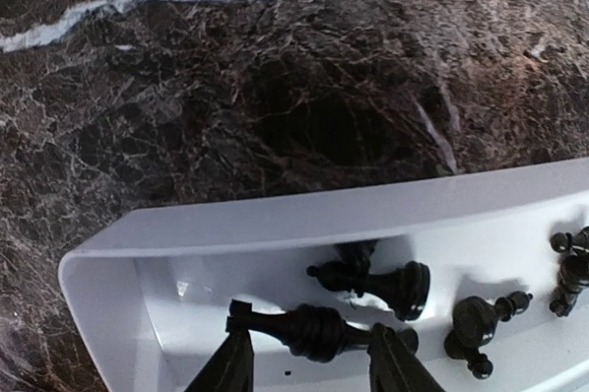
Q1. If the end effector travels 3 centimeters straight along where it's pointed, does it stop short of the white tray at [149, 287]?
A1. No

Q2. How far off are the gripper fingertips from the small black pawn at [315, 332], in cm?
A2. 0.4 centimeters

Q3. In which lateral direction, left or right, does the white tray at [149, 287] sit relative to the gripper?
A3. Left

